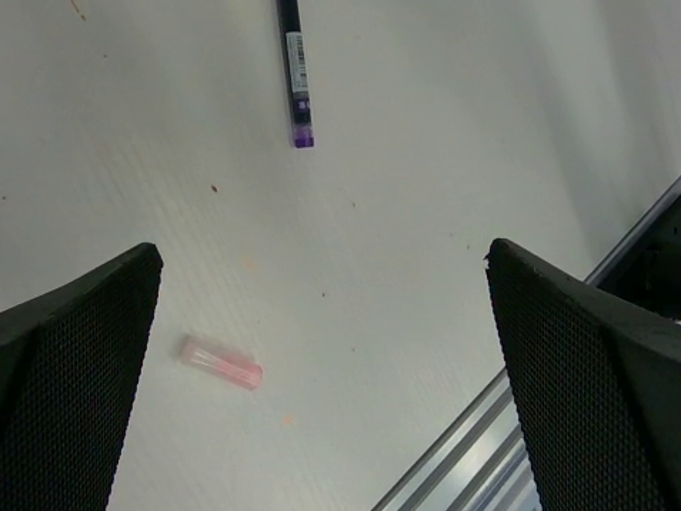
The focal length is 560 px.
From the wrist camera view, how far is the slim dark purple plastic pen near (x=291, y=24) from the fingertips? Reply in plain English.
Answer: The slim dark purple plastic pen near (x=291, y=24) is 0.165 meters away.
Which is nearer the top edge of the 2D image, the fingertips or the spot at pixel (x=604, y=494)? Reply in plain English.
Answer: The fingertips are closer to the top edge than the spot at pixel (x=604, y=494).
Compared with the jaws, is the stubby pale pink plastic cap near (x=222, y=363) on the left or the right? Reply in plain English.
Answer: The answer is left.
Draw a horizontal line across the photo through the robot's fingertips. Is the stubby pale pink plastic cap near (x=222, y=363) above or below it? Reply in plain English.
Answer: The stubby pale pink plastic cap near (x=222, y=363) appears below the robot's fingertips in the photo.
